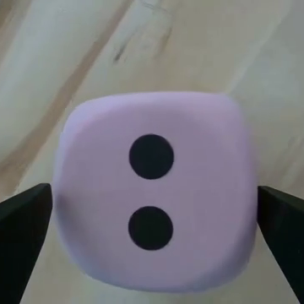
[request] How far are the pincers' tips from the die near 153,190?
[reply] approx. 1.3 cm
